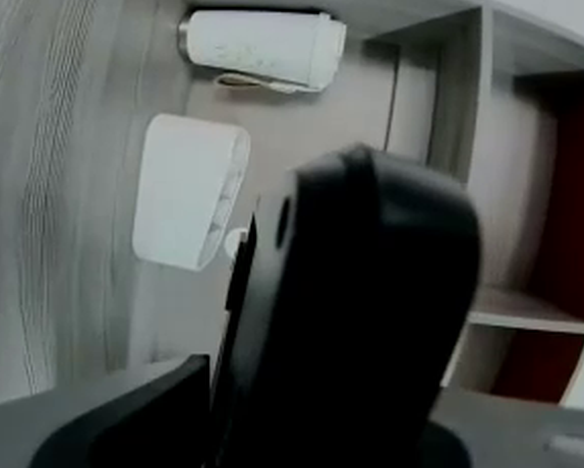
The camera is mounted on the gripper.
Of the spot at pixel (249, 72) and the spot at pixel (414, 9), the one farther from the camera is the spot at pixel (249, 72).
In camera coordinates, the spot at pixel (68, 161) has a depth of 8 in.
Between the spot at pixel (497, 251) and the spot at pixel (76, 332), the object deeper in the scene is the spot at pixel (497, 251).
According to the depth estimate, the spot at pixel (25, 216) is 7 in from the camera.
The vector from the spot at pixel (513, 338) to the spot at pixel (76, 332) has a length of 23 in.
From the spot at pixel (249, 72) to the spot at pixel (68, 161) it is 9 in.
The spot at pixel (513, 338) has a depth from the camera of 17 in.
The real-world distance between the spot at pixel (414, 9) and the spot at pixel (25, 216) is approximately 16 in.
